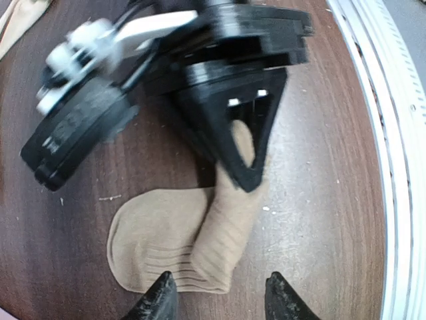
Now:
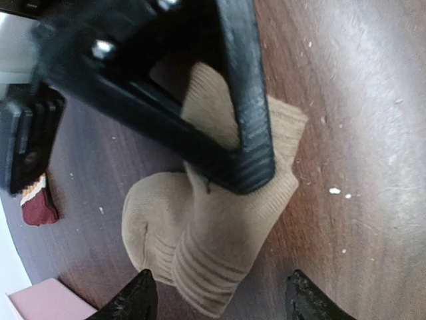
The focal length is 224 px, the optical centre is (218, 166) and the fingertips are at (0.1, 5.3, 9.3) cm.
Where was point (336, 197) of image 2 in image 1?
[266, 212]
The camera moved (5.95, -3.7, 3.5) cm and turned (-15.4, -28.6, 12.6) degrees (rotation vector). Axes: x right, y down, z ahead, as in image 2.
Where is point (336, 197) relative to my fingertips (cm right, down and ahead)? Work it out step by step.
In image 1: (266, 212)
Lens distortion: too large to triangulate
Depth ≈ 9.4 cm
Right of the camera ≈ 5.4 cm
Down from the camera ≈ 1.4 cm
Offset = (right, down, depth) - fingertips = (5.4, 1.4, 9.4) - (0.1, 5.3, 9.3) = (5.3, -3.9, 0.1) cm
Would the fingertips close on that exact spot? no
